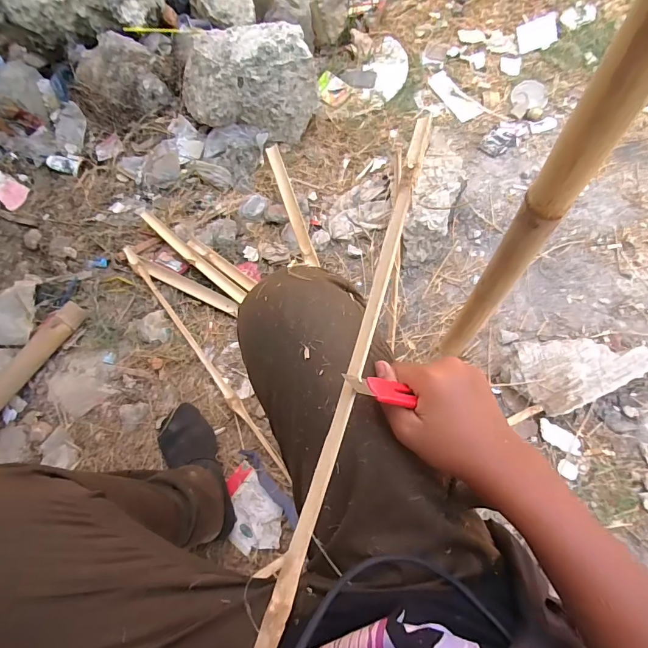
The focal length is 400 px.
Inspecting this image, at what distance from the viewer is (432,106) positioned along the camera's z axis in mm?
1104

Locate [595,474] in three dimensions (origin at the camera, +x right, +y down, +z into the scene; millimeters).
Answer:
(488, 270, 724)

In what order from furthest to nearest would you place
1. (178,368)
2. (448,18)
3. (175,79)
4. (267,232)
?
(448,18)
(175,79)
(267,232)
(178,368)

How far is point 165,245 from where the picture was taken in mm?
955

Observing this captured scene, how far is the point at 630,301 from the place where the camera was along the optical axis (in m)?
0.858

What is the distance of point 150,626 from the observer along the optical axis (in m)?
0.316

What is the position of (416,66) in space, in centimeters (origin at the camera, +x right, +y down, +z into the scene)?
(26.2, -73.1, 114.5)

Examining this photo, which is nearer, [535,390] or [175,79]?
[535,390]

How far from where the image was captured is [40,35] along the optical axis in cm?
99.6

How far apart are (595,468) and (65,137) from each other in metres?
1.455

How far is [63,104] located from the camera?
1.101 metres

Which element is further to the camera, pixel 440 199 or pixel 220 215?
pixel 220 215

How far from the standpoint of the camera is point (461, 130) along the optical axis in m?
1.078

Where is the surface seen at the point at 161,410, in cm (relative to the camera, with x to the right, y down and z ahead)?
(-32.5, 17.3, 80.6)

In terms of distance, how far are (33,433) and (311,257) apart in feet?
2.159

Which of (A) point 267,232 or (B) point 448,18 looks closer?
(A) point 267,232

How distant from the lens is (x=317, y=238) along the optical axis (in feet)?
3.157

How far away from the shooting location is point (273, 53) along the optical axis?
0.896m

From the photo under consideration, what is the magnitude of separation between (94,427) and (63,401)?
92 millimetres

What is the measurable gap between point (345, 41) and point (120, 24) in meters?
0.595

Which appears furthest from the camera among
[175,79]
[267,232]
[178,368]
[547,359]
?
[175,79]

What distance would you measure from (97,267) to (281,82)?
23.66 inches

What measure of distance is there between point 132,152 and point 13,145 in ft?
1.084
